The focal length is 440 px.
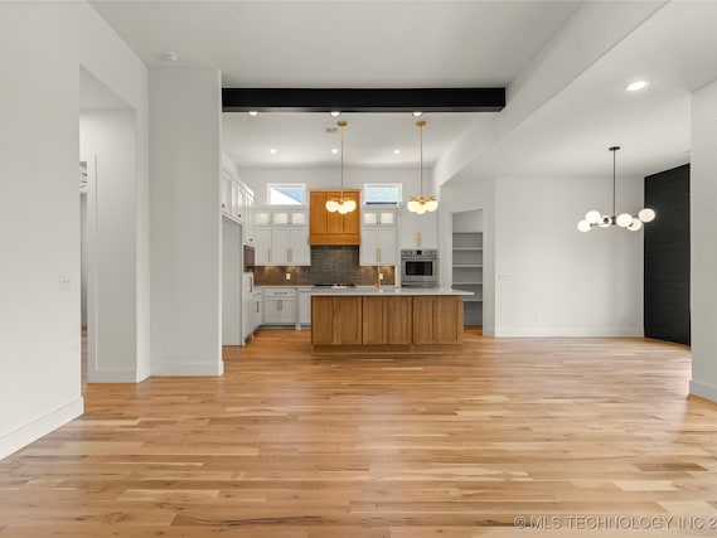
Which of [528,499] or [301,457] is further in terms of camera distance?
[301,457]

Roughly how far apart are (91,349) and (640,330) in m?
8.52

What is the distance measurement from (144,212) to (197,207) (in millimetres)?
531

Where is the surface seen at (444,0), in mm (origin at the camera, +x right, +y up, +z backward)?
(681, 2148, -3572)

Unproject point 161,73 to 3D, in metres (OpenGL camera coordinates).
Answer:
(-2.11, 2.10, -4.67)

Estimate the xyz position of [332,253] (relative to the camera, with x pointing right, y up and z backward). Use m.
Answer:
(-0.58, 0.33, -9.52)

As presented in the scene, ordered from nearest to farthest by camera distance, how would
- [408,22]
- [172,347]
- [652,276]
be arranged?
[408,22], [172,347], [652,276]

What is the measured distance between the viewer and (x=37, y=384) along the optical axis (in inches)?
112

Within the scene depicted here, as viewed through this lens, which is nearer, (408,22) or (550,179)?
(408,22)

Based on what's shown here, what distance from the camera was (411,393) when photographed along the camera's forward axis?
4.08 metres

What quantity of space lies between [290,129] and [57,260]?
430 centimetres

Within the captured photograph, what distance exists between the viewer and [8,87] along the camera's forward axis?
2.57 meters

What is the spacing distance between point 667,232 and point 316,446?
24.1 feet

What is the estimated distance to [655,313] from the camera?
25.5ft

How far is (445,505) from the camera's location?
2.08 m

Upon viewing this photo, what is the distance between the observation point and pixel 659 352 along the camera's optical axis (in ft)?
21.2

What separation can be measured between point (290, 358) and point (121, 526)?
3962 millimetres

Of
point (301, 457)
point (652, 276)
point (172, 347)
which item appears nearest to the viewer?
point (301, 457)

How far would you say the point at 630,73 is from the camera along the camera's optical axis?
3.77m

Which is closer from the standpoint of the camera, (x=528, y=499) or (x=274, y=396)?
(x=528, y=499)

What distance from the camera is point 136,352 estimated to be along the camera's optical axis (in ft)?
14.3

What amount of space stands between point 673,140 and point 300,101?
474 centimetres

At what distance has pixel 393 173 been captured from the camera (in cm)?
947
